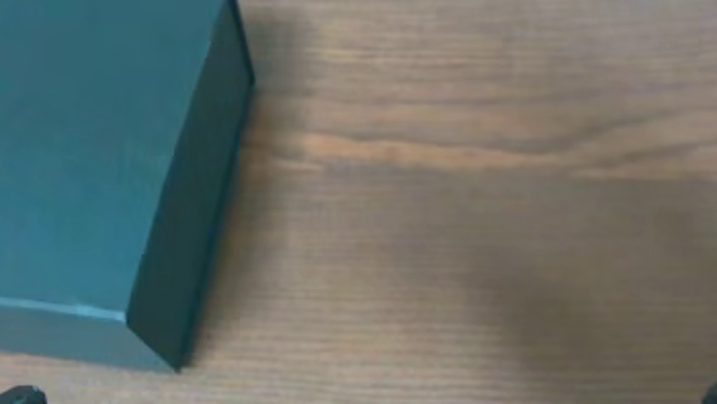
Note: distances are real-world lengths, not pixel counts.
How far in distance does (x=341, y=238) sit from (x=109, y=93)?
13.6 cm

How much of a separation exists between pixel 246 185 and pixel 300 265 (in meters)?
0.058

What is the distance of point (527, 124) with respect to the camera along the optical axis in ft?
1.273

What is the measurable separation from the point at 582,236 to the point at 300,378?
16.5cm

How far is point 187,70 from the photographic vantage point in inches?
11.86

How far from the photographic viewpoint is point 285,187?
0.371m

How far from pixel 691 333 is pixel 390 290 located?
0.495 ft

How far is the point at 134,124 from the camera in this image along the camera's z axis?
0.288 m

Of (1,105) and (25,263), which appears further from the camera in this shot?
(1,105)

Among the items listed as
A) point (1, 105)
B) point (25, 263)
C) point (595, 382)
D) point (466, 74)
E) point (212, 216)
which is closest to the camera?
point (25, 263)

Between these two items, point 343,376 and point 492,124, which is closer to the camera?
point 343,376

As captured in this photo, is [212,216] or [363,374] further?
[212,216]

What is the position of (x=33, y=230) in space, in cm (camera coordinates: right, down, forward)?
(-12.8, 1.1, 26.4)

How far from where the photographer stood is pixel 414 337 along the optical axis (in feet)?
1.083

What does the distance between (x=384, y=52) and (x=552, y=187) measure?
13.4 centimetres

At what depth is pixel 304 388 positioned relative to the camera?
0.320 m

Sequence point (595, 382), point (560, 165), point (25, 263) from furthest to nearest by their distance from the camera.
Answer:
1. point (560, 165)
2. point (595, 382)
3. point (25, 263)

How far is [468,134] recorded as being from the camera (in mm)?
385

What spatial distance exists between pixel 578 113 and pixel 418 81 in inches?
3.81

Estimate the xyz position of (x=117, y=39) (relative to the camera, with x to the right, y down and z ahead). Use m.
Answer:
(-0.113, -0.076, 0.312)

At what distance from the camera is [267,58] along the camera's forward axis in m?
0.415

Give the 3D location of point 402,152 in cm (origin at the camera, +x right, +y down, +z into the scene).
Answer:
(2.5, -2.8, 38.1)

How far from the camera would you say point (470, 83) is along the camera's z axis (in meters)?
0.403
